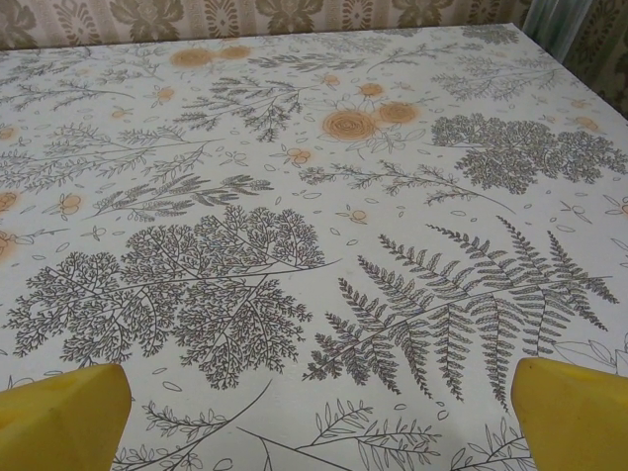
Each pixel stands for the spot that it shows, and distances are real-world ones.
range pixel [13, 81] to pixel [476, 127]:
39.1 centimeters.
depth to pixel [413, 364]:
16.8 centimeters.
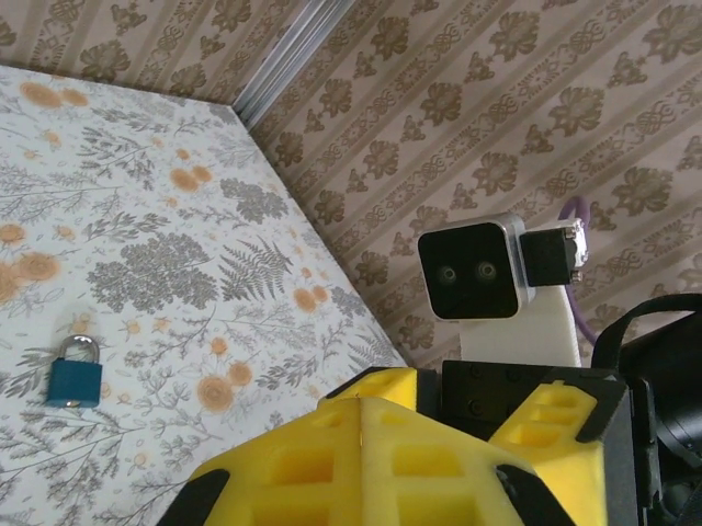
range pixel [548, 269] to pixel [466, 457]:
12.2 centimeters.
depth to pixel [557, 388]:
13.6 centimeters.
